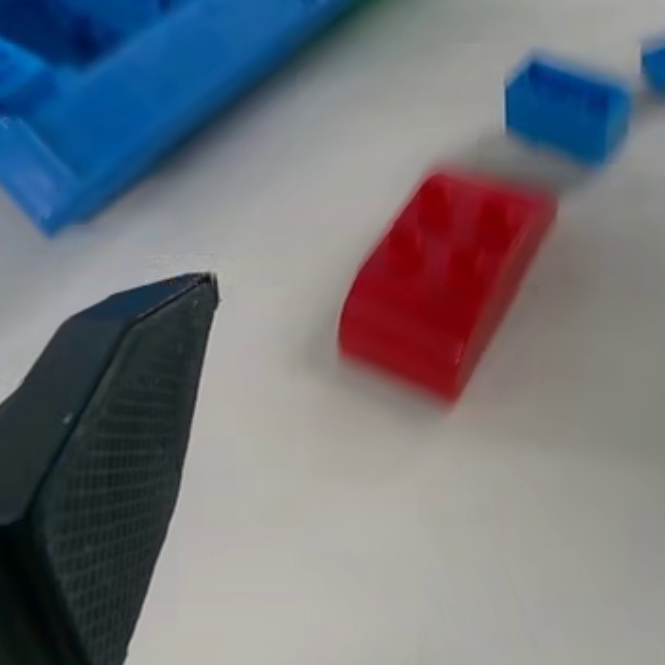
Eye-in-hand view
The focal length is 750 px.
**Question:** Quick one: depth of the red curved block at pixel (431,293)? Answer in meters. Just the number.
**Answer:** 0.175

**Question:** Could you tell me the width of the red curved block at pixel (431,293)? Answer in meters. Just the number.
**Answer:** 0.034

